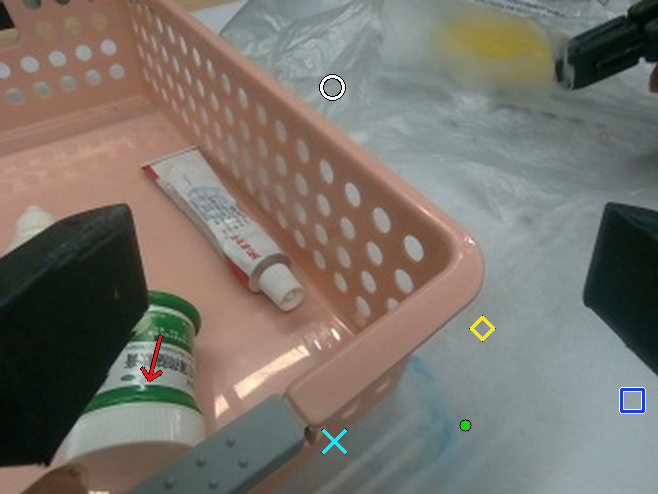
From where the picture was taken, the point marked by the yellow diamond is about 20 centimeters away.
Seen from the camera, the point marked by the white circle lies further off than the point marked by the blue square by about 15 centimeters.
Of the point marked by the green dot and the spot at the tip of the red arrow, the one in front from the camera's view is the spot at the tip of the red arrow.
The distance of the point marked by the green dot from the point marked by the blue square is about 7 centimeters.
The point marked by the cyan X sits 17 centimeters from the camera.
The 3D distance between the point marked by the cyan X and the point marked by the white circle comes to 25 centimeters.
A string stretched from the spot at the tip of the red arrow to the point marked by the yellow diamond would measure 14 centimeters.
